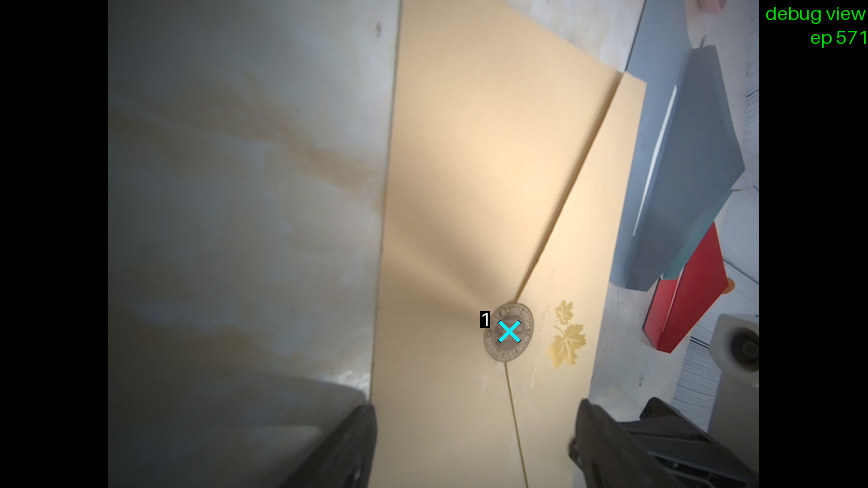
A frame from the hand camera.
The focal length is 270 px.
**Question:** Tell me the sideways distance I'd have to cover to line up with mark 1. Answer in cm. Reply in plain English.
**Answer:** About 1.8 centimetres to the right.

